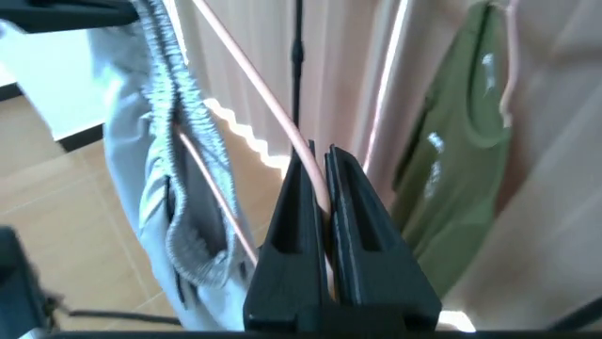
From the lens, the point at (x=309, y=24) is about 85 centimetres away.
The point at (x=238, y=102) appears at a camera distance of 142 centimetres.
The estimated depth of the point at (x=357, y=32) from the camera is 68 centimetres.
